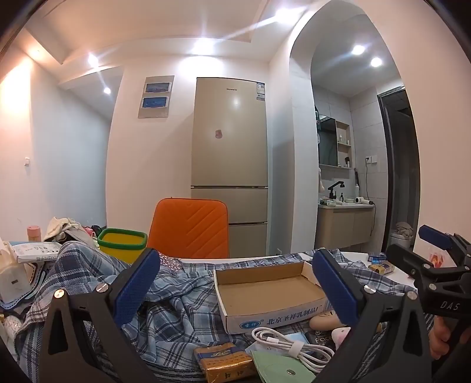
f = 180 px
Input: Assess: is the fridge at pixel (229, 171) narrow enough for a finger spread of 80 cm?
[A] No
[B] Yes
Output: [B]
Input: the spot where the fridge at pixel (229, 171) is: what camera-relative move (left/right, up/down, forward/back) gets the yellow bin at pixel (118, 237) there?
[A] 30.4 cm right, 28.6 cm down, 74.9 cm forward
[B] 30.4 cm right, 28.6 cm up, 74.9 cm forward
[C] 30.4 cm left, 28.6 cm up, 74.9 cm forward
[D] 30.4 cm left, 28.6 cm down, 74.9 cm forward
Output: [B]
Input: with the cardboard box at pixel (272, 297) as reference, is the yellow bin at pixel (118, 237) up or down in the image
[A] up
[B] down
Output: [A]
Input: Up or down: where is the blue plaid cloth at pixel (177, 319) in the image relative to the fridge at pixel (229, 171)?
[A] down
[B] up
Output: [A]
